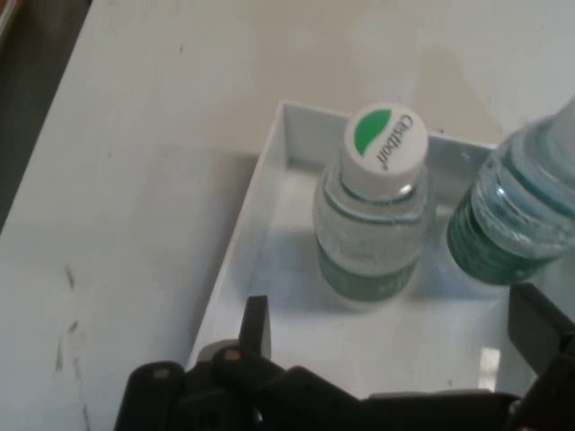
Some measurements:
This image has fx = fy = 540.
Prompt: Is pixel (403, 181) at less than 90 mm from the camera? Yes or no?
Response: No.

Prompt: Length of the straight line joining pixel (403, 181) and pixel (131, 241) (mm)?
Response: 256 mm.

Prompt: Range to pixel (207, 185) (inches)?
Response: 16.3 in.

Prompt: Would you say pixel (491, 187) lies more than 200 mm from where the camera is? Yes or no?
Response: Yes.

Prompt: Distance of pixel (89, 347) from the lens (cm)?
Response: 37.4 cm.

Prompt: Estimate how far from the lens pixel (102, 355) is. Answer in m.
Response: 0.371 m.

